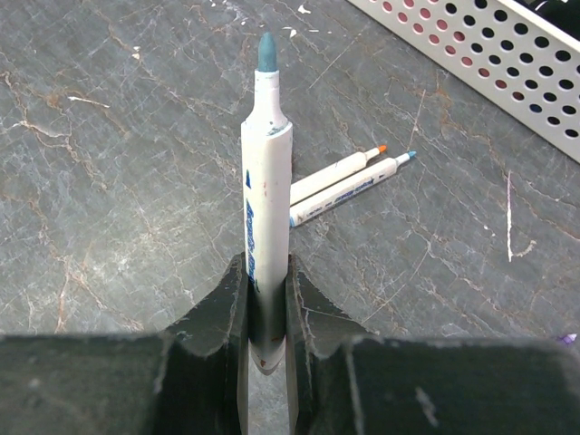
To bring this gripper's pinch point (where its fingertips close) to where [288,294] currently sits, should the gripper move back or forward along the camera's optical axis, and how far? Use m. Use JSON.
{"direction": "back", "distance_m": 0.042}

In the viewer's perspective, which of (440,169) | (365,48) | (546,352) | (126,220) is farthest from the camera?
(365,48)

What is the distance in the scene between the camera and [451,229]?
284 millimetres

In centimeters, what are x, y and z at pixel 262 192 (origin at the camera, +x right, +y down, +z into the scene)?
(-0.7, -0.6, 9.9)

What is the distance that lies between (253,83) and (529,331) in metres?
0.27

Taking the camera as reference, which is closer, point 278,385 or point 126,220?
point 278,385

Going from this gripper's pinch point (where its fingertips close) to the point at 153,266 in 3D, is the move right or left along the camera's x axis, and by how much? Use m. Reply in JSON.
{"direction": "left", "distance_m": 0.086}

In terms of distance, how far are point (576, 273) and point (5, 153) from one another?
422 millimetres

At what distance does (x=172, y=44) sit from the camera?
313mm

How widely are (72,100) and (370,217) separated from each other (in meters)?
0.24

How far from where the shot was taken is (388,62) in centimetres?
31.8

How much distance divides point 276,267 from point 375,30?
0.28 metres

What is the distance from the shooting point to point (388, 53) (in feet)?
1.05

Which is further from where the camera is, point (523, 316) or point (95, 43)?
point (95, 43)

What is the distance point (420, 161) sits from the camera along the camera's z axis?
0.30m

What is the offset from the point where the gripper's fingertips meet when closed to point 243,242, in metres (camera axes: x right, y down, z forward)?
(-0.025, 0.000, 0.124)

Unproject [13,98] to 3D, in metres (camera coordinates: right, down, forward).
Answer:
(-0.216, -0.093, 0.294)

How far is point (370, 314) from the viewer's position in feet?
0.87

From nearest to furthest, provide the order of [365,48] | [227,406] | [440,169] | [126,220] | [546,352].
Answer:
1. [546,352]
2. [227,406]
3. [126,220]
4. [440,169]
5. [365,48]

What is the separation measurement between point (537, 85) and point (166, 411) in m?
0.31

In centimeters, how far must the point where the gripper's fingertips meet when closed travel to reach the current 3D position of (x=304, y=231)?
13.0

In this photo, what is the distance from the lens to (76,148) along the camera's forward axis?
0.29 m

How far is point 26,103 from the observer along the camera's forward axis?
29.3 centimetres

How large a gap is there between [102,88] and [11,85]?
7.3 centimetres

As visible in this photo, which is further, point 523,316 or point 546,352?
point 523,316

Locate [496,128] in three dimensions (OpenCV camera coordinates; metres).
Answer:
(0.159, -0.069, 0.307)

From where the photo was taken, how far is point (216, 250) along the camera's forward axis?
10.66 inches
